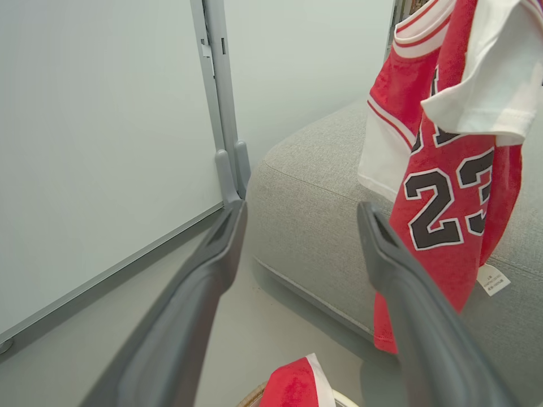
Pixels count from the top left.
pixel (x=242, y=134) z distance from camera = 822 mm
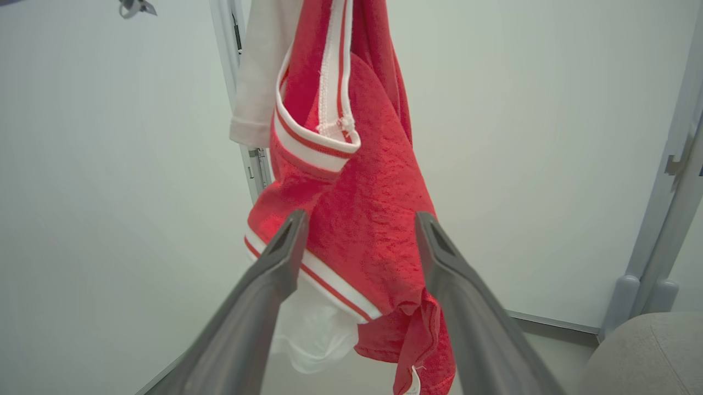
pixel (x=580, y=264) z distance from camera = 598 mm
